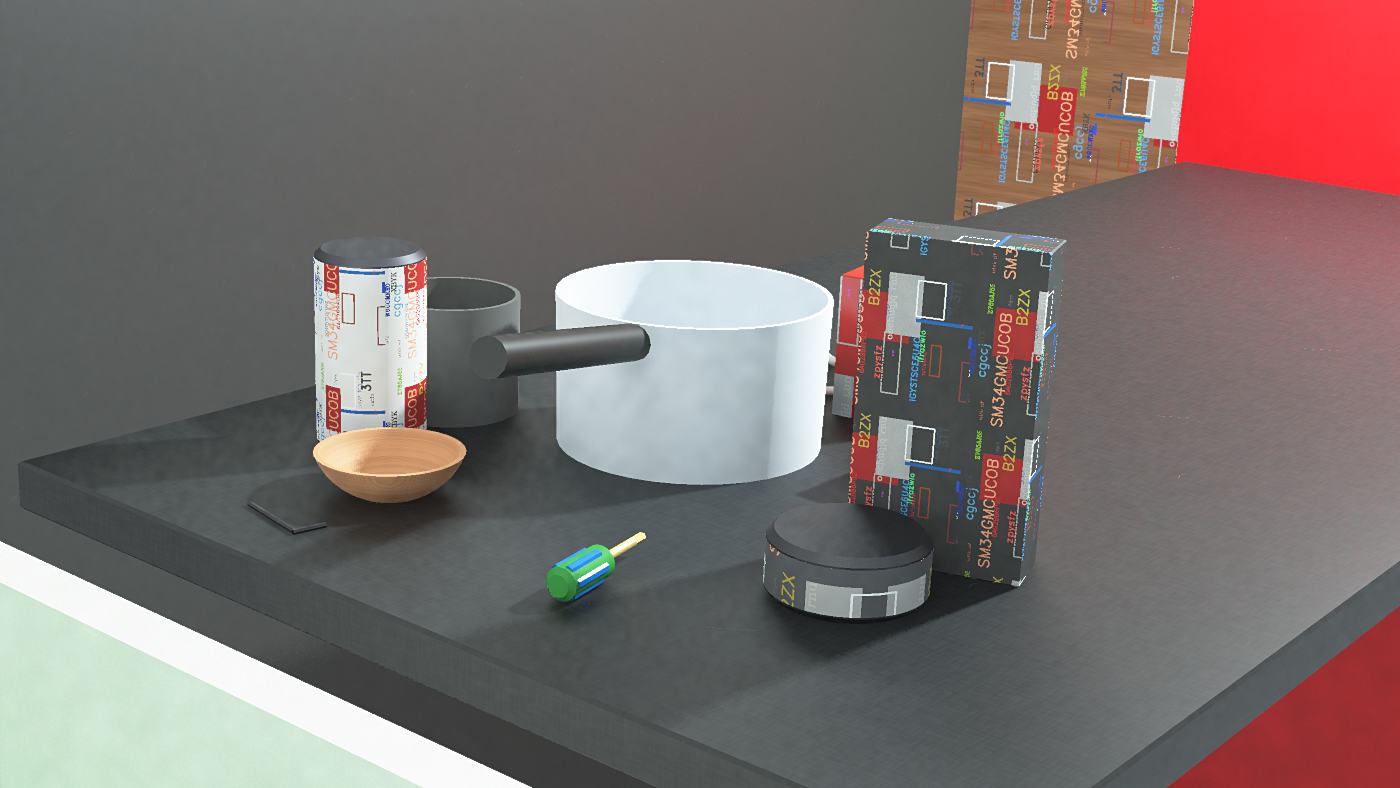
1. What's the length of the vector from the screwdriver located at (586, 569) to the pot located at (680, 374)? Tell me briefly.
Roughly 0.185 metres in a straight line.
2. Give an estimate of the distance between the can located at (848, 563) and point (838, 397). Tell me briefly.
Roughly 0.340 metres in a straight line.
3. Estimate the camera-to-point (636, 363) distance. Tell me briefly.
1.137 metres.
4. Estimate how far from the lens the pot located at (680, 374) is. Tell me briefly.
It's roughly 1.132 metres from the lens.
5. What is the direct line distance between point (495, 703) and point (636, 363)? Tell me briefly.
0.278 metres
